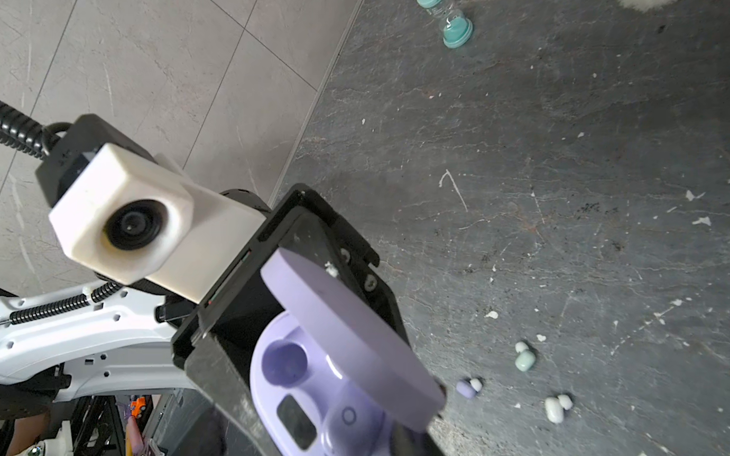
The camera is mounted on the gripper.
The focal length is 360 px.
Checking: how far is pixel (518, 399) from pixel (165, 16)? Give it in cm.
Around 74.3 cm.

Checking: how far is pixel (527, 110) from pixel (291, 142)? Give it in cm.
Around 51.3 cm.

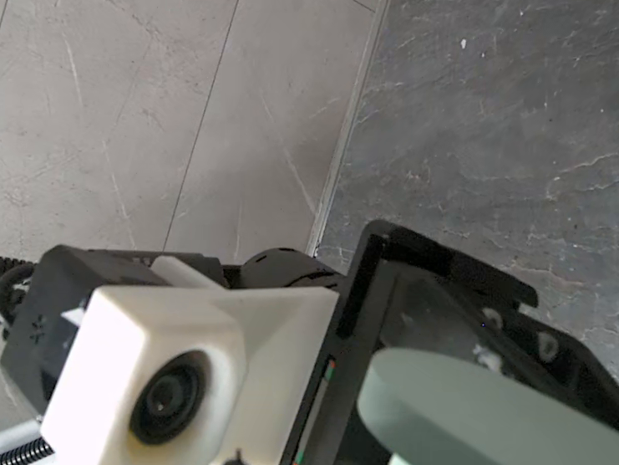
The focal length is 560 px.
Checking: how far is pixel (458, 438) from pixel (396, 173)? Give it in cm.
Around 59.9 cm.

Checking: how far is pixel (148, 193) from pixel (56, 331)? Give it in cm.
Around 60.9 cm.

